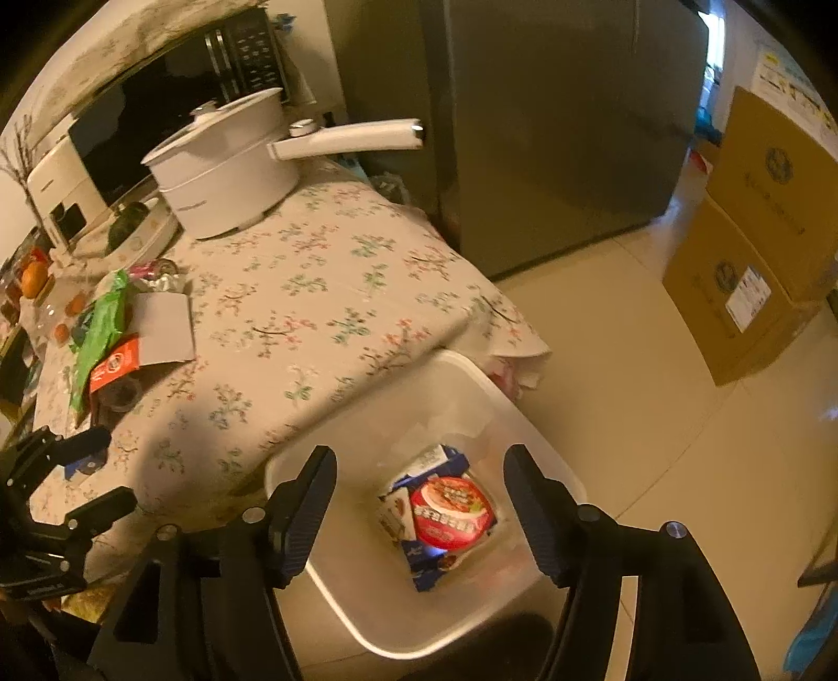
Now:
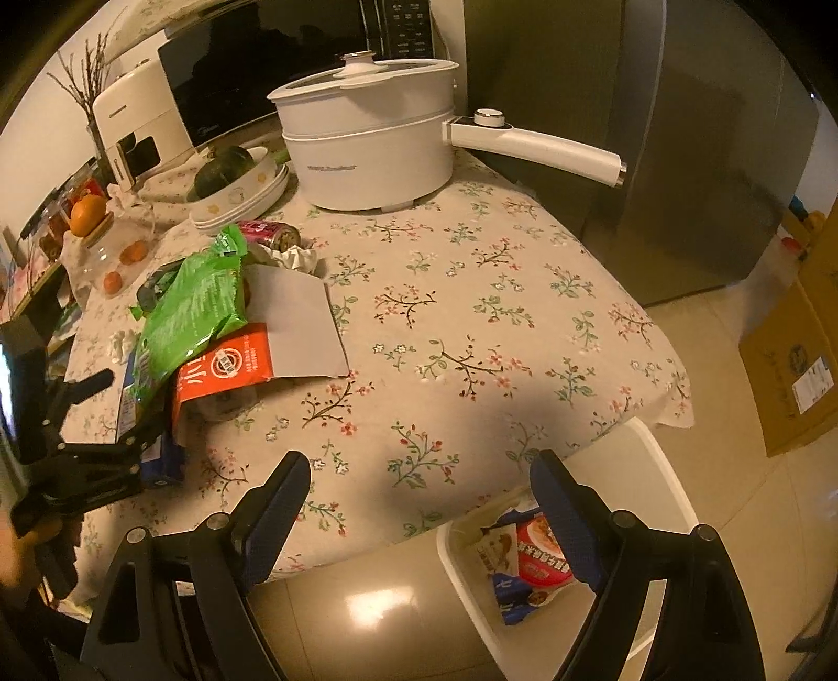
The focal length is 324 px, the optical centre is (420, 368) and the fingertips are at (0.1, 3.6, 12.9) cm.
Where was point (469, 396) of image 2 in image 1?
[265, 356]
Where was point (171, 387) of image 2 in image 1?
[87, 389]
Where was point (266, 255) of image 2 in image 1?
[145, 285]
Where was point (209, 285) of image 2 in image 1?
[104, 313]
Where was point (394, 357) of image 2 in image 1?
[222, 339]
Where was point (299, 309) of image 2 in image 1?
[162, 319]
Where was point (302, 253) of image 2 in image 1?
[171, 278]
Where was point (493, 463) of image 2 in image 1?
[275, 403]
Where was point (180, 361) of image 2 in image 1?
[91, 368]
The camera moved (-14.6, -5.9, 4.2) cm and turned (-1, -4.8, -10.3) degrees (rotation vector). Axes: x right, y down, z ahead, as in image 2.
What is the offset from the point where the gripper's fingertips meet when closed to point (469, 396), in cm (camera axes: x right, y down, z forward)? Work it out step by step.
In image 1: (265, 356)
Lens distortion: too large to triangulate
Estimated depth ≈ 23.2 cm
Right of the camera = (x - centre x) * depth / focal length = (469 - 420) * 23.2 / 324 = 3.5 cm
Down from the camera = (y - centre y) * depth / focal length = (396 - 368) * 23.2 / 324 = 2.0 cm
From the fingertips = (right, down, depth) - fingertips = (3.5, 2.0, 23.2) - (0.1, 3.6, 12.9) = (3.4, -1.6, 10.3) cm
Between the fingers? no
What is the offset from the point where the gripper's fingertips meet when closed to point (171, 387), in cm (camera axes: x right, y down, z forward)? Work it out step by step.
In image 1: (87, 389)
Lens distortion: too large to triangulate
Estimated depth ≈ 19.5 cm
Right of the camera ≈ -19.3 cm
Down from the camera ≈ 1.4 cm
From the fingertips = (right, down, depth) - fingertips = (-19.3, 1.4, 19.5) - (0.1, 3.6, 12.9) = (-19.4, -2.2, 6.6) cm
Between the fingers? no
